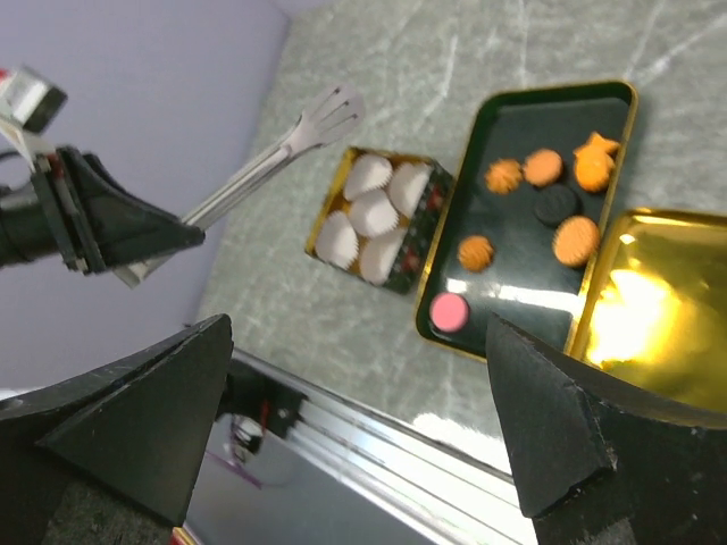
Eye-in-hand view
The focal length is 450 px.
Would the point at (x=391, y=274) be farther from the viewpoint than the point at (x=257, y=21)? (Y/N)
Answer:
N
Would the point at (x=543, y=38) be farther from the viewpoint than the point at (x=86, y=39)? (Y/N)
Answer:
N
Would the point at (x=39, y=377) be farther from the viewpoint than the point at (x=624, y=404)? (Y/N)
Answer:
Y
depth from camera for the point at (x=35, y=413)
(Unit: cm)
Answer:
6.7 centimeters
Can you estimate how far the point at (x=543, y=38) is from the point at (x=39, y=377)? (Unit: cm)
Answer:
91.6 centimeters
